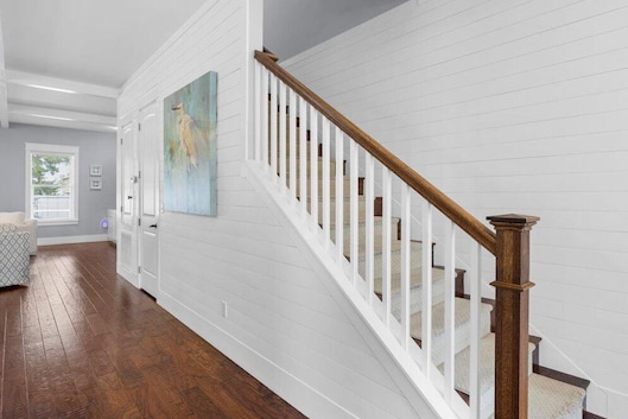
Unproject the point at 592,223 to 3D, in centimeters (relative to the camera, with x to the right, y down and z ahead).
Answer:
(154, 8, 197)

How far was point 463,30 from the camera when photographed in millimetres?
2490

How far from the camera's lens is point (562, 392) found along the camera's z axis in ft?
6.22

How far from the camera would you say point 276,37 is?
4679 millimetres

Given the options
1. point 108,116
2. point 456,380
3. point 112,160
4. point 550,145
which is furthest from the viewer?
point 112,160

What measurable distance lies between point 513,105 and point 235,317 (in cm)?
240

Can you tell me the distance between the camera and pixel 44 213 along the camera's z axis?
896 centimetres

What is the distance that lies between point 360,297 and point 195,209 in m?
1.98

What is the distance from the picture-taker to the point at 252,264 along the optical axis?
2579 millimetres

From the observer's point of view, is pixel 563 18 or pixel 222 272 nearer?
pixel 563 18

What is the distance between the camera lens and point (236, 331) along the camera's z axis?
9.12 ft

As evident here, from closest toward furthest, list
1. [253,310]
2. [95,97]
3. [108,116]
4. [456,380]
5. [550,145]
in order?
1. [456,380]
2. [550,145]
3. [253,310]
4. [95,97]
5. [108,116]

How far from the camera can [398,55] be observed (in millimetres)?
2963

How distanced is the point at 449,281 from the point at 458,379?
64cm

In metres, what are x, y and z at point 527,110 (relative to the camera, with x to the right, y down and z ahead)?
(1.32, -0.61, 2.20)

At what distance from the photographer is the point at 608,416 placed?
196cm

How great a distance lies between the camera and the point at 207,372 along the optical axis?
2.65 metres

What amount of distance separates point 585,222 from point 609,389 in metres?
0.90

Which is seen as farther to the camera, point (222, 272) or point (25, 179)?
point (25, 179)

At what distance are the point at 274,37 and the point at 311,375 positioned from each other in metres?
4.10

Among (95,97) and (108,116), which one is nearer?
(95,97)

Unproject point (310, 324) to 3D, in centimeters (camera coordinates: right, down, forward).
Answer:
(-2, 64, 210)

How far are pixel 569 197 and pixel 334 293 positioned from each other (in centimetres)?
145
